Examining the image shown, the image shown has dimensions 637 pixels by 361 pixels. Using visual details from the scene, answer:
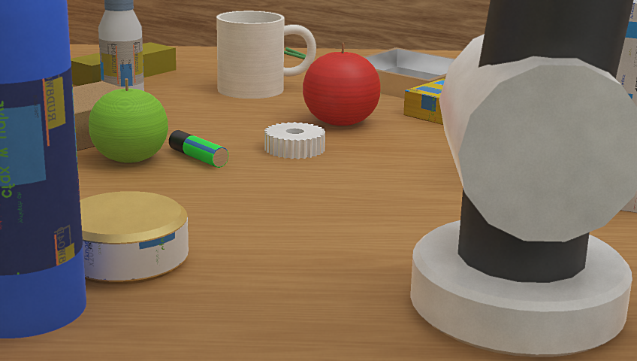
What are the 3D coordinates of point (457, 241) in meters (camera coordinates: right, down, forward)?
(0.089, 0.038, 0.619)

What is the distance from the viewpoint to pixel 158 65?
1.15m

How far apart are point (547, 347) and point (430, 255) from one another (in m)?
0.09

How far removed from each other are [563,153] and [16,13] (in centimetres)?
29.6

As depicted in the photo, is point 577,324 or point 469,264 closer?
point 577,324

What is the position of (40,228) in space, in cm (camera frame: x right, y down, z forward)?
(-15.5, 2.7, 54.5)

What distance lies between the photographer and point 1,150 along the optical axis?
52.1 cm

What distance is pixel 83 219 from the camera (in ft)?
2.09

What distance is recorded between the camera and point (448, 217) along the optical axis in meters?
0.75

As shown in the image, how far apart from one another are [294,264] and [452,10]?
10.723ft

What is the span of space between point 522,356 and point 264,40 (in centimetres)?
57.1

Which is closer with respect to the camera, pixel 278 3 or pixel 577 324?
pixel 577 324

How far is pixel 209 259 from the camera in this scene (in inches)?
26.29

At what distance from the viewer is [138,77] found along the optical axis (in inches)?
40.99

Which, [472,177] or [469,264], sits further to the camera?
[469,264]

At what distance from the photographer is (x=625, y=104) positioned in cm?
51.0

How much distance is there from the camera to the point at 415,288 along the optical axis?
0.60m
